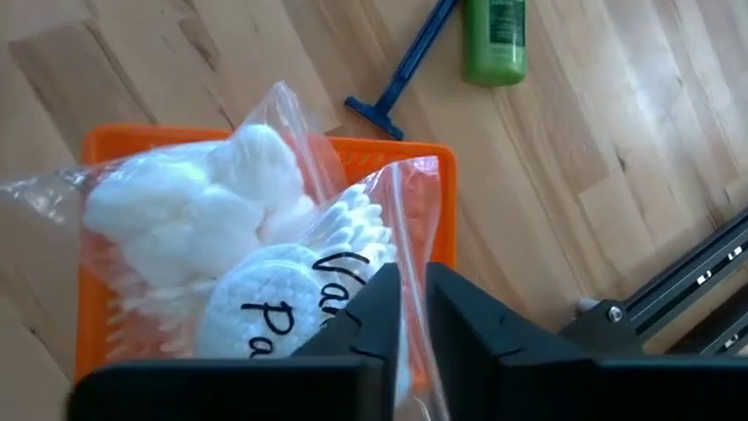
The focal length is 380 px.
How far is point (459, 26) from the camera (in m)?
0.244
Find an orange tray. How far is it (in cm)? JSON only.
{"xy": [115, 140], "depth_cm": 13.6}
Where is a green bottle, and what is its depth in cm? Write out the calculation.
Position in the image: (503, 59)
Endpoints: (465, 42), (524, 42)
Span in the image = 524 - 465 = 59 px
True span ≈ 3.5 cm
Distance = focal length * true span / span in the image = 380 * 3.5 / 59 = 22.5 cm
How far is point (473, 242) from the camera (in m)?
0.244
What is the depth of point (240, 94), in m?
0.208
